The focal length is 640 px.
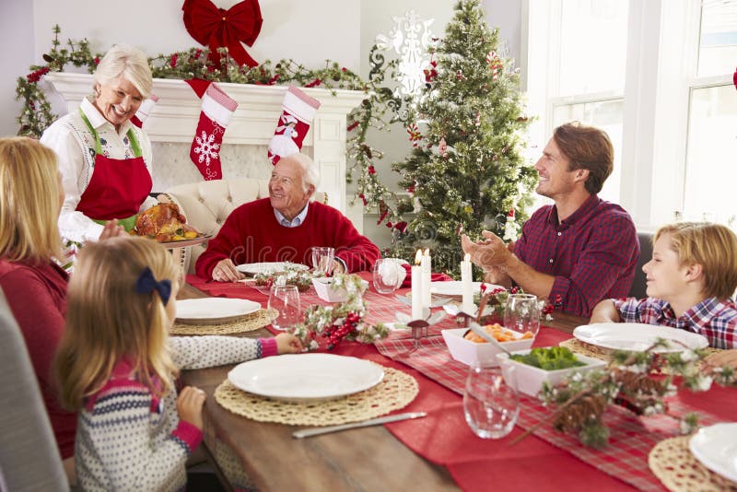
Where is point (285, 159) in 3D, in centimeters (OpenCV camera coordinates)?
(-38, -39, 290)

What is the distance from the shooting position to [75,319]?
109 cm

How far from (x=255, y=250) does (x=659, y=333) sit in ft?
6.01

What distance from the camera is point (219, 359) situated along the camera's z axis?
1.32m

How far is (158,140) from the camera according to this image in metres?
4.13

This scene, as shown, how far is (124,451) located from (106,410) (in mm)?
72

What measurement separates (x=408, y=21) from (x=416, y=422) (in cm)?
471

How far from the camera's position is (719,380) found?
100 centimetres

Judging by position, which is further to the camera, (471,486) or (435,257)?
(435,257)

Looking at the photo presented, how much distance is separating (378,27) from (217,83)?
167 centimetres

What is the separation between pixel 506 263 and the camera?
207 cm

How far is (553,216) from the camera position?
2379 mm

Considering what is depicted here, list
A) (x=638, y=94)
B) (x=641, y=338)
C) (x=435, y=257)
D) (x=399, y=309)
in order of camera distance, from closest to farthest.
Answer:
1. (x=641, y=338)
2. (x=399, y=309)
3. (x=638, y=94)
4. (x=435, y=257)

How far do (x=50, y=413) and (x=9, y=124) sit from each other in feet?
10.7

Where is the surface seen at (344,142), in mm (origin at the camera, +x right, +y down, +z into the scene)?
(-177, -753, 4641)

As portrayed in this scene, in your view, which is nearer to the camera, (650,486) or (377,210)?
(650,486)

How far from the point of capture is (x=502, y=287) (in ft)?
6.89

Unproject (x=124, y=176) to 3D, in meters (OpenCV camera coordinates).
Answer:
(-1.01, -0.29, 2.65)

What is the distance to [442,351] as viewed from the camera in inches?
55.9

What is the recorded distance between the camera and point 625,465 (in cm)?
86

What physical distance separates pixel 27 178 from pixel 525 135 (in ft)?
12.2

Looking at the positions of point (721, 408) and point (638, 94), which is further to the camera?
point (638, 94)

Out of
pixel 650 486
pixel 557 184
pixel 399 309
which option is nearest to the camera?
pixel 650 486
